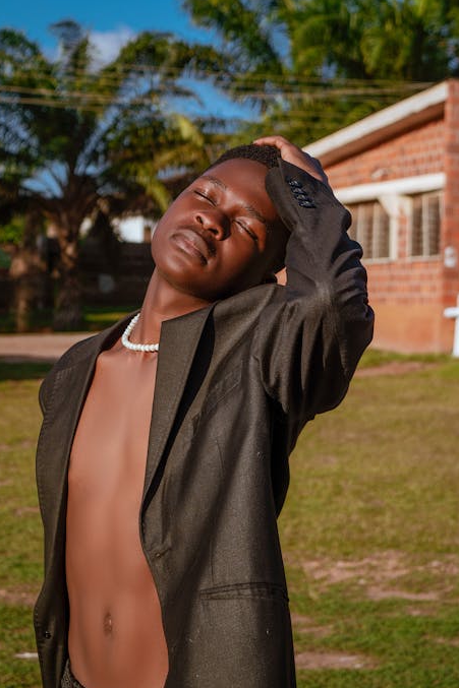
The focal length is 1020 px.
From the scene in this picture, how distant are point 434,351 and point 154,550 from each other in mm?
14504

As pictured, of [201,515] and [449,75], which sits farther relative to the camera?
[449,75]

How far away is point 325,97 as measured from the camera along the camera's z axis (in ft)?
76.1

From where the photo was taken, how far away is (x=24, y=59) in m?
20.8

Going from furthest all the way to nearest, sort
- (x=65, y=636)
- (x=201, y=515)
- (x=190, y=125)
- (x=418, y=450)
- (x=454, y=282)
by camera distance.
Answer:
(x=190, y=125) → (x=454, y=282) → (x=418, y=450) → (x=65, y=636) → (x=201, y=515)

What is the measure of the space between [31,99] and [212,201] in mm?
19874

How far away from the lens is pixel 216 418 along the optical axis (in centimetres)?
185

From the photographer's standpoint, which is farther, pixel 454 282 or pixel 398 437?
pixel 454 282

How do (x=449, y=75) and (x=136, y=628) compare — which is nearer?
(x=136, y=628)

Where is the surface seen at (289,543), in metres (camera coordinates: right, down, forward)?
(0.37, 1.22, 6.25)

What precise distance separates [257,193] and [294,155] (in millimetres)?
145

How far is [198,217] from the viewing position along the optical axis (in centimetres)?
202

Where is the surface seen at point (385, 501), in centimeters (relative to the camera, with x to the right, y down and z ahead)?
(109, 110, 717)

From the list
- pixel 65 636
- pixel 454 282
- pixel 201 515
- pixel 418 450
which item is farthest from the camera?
pixel 454 282

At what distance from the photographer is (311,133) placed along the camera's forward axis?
22.9 m

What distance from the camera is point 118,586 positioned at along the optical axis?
77.0 inches

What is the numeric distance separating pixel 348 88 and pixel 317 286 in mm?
22620

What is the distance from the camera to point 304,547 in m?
6.14

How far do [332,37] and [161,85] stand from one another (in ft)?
14.0

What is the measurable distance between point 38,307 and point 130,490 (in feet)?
89.1

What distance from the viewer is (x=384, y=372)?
14802 millimetres

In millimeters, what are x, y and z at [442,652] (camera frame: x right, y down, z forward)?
(925, 1345, 4453)

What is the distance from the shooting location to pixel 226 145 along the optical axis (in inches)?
853
